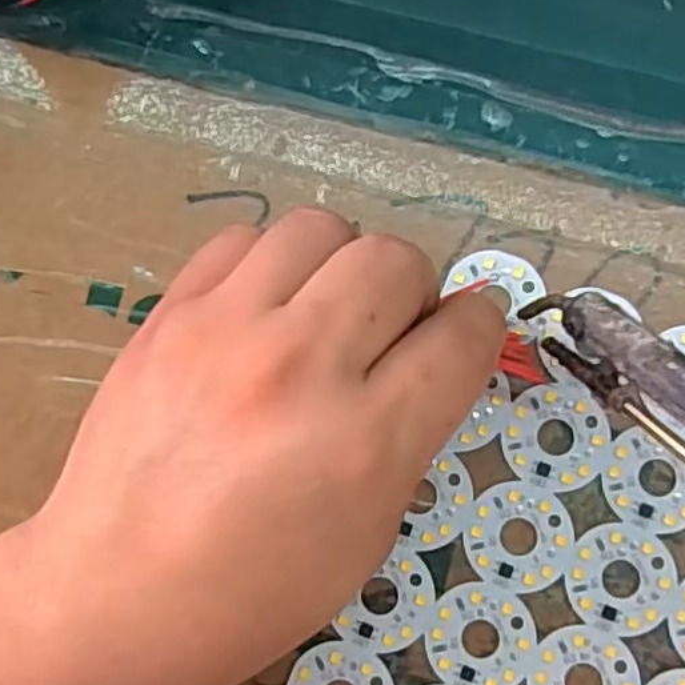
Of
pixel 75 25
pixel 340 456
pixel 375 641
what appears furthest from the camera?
pixel 75 25

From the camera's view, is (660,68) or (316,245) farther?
(660,68)

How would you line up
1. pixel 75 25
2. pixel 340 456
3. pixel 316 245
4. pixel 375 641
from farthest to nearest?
pixel 75 25, pixel 375 641, pixel 316 245, pixel 340 456

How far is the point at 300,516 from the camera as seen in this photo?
163 millimetres

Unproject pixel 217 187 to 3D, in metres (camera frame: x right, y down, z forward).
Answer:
(-0.039, -0.048, 0.249)

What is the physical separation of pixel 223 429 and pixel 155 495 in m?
0.022

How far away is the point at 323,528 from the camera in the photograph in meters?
0.165

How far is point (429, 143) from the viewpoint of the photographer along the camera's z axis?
0.824 feet

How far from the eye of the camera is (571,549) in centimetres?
23.4

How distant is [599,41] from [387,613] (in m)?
0.186

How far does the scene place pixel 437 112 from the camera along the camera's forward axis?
25.3 centimetres

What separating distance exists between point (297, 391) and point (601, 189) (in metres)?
0.133

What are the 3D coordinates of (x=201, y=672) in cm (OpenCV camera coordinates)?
(-3.1, 7.2, 17.6)

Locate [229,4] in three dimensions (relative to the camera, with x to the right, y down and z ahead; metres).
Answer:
(-0.037, -0.110, 0.260)

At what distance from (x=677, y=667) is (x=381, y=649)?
0.083 meters

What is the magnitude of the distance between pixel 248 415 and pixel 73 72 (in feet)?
0.497

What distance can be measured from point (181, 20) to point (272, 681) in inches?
8.10

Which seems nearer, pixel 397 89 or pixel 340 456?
pixel 340 456

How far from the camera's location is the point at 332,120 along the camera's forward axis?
0.827ft

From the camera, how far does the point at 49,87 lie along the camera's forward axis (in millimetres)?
252

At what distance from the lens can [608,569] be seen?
9.23 inches

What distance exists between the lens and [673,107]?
9.94 inches

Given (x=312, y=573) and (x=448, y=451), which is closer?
(x=312, y=573)
